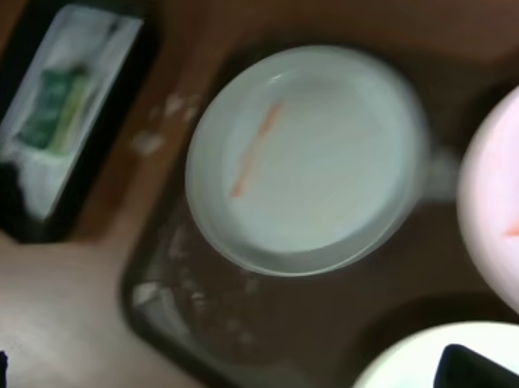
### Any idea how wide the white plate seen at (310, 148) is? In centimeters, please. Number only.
18.8

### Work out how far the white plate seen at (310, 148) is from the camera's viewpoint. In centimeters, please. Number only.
36.3

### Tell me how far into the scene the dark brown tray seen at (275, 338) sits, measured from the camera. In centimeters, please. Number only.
34.4

